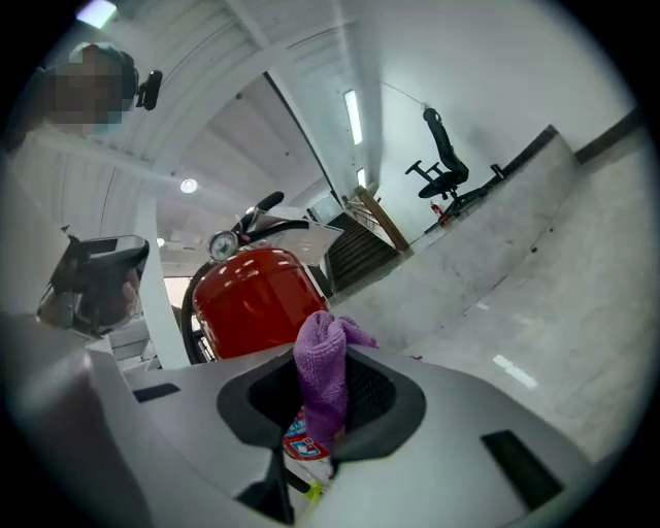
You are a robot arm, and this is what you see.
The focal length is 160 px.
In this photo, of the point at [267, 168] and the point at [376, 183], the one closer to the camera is the point at [376, 183].
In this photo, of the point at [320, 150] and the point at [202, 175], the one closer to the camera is the point at [320, 150].
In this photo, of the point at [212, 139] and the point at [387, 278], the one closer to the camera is the point at [387, 278].
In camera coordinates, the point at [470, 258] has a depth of 0.45 m.
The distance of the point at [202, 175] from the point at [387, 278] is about 6.33 m.
